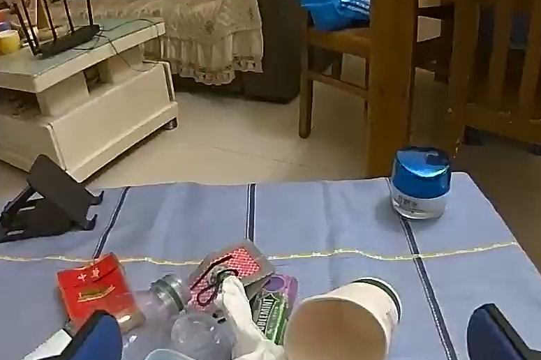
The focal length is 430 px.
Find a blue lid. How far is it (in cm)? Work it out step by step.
Pixel: (421, 169)
Endpoints: (393, 173), (451, 173)
Span in pixels = 451 - 393 = 58 px
Physical span ~ 6.1 cm
Distance = focal length * physical span / span in pixels = 430 * 6.1 / 58 = 45.2 cm
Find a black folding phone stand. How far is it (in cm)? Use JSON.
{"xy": [38, 220], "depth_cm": 45.9}
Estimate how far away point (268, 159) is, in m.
1.439
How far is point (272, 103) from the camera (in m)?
1.803
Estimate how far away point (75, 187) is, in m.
0.482
